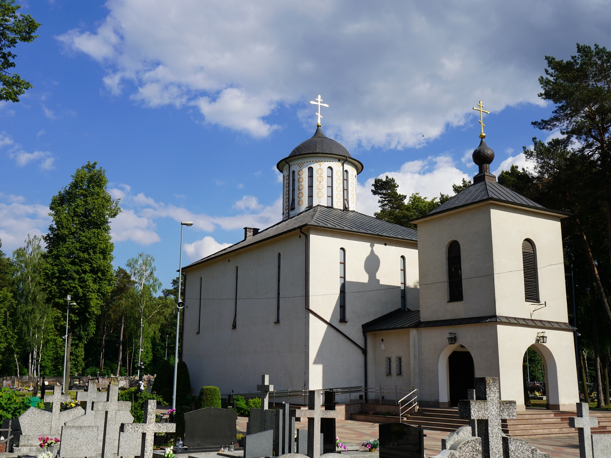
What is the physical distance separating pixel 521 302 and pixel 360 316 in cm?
684

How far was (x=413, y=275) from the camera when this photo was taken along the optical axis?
25.8m

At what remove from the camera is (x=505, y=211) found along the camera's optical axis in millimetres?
19638

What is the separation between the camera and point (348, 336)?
22.9 metres

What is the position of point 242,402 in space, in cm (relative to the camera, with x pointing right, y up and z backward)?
(-240, -667, -2129)

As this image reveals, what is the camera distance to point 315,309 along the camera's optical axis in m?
22.4

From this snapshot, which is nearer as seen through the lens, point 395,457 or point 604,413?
point 395,457

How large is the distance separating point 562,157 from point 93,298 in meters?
26.1

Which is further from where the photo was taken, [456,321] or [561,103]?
[561,103]

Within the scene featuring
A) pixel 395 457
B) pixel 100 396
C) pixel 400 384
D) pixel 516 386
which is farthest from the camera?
pixel 400 384

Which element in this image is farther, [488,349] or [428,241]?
[428,241]

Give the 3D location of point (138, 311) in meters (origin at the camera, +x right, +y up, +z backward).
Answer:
(-16.30, -8.00, -53.70)

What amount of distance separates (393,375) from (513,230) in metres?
7.22

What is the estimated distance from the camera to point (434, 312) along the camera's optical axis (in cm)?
2069

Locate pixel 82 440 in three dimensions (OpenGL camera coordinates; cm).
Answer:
(-340, -322, -837)

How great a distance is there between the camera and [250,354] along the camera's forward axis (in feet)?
85.4

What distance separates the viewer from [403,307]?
81.9 feet

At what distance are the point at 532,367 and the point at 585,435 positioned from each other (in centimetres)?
5597

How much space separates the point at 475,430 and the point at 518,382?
41.8 ft

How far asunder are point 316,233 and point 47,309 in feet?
117

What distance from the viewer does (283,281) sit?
2437 centimetres

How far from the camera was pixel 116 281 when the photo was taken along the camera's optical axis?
35.2 metres

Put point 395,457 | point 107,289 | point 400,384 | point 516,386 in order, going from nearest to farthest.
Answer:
point 395,457, point 516,386, point 400,384, point 107,289
